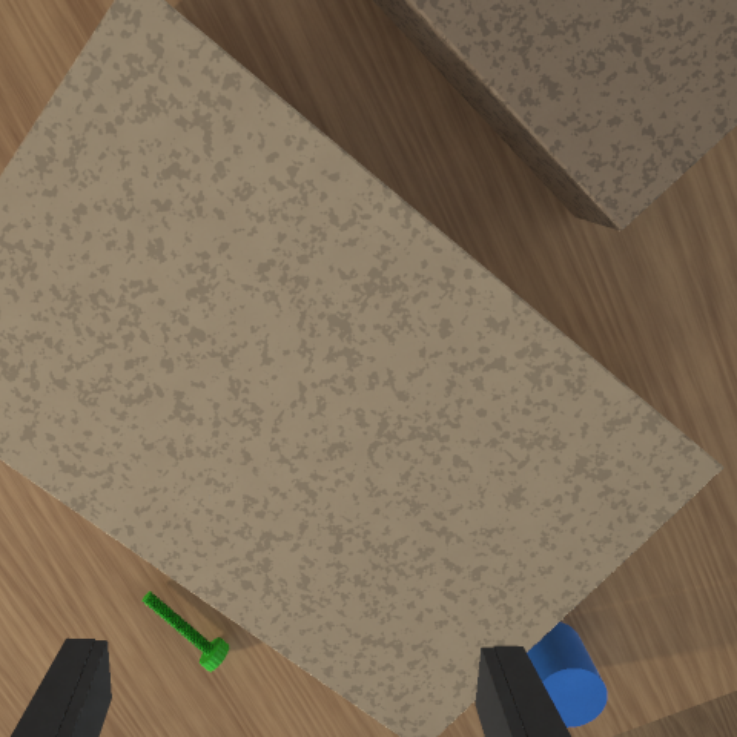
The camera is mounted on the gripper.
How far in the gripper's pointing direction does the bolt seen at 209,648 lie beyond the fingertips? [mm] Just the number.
168

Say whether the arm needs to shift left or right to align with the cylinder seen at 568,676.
right

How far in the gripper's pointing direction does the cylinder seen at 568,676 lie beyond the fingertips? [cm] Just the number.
14.2

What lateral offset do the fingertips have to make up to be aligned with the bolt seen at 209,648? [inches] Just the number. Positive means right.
-1.5

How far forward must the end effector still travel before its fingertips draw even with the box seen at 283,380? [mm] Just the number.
116

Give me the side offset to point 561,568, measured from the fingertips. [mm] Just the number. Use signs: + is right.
93

